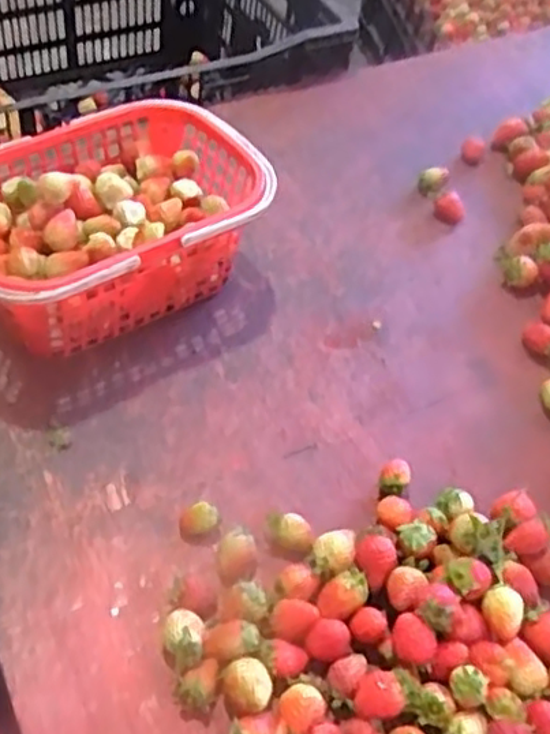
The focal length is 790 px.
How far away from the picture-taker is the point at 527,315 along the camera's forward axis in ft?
2.191

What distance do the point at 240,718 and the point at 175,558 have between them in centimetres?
11.1

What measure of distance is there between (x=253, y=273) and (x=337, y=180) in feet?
0.530

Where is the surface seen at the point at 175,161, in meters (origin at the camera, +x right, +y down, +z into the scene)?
(-0.083, -0.168, 0.652)

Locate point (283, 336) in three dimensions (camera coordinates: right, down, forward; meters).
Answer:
(0.004, -0.024, 0.627)

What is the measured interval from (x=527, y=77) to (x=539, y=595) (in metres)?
0.603

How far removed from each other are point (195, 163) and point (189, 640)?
38.7 centimetres

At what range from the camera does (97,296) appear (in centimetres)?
54.7

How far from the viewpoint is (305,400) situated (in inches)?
23.10

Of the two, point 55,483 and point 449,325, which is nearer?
point 55,483

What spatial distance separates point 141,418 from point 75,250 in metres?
0.131

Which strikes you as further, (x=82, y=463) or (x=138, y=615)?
(x=82, y=463)

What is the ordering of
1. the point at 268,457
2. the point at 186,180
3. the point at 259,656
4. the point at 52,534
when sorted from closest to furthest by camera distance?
1. the point at 259,656
2. the point at 52,534
3. the point at 268,457
4. the point at 186,180

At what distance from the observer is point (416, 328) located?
25.55 inches

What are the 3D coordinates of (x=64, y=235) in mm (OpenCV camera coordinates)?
(-155, -97, 570)

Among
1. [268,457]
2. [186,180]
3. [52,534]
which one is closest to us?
[52,534]

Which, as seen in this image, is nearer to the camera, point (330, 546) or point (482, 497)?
point (330, 546)

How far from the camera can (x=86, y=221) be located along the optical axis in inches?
22.68

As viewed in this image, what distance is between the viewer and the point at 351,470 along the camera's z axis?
557 mm

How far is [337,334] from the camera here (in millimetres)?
636

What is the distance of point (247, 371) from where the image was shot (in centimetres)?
60.0

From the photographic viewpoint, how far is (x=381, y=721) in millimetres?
434

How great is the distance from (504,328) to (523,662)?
0.277 meters
